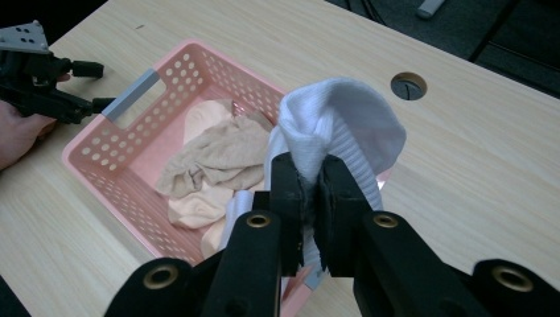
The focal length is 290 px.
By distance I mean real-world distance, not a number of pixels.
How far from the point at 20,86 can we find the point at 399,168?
47.1 cm

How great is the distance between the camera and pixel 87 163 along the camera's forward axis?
0.33 m

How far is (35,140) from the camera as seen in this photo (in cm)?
39.3

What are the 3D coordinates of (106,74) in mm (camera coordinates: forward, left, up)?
(471, 286, 138)

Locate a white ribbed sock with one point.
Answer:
(342, 124)

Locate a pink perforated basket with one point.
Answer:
[111,159]

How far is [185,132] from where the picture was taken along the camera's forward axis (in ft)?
1.31

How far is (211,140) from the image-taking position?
0.36m

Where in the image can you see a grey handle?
(132, 95)

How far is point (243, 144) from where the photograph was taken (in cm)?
35.6

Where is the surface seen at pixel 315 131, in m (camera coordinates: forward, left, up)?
(0.100, -0.012, 0.009)

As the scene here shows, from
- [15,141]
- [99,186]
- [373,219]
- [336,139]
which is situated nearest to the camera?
[373,219]

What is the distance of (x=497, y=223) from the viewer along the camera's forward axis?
319 mm

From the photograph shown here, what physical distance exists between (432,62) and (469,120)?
10.2cm

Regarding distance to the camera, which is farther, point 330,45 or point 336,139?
point 330,45

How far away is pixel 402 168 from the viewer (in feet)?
1.17

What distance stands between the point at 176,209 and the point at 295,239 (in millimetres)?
306

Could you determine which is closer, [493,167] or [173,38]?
[493,167]

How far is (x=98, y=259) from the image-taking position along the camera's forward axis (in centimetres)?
34.5

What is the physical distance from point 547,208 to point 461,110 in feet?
0.48
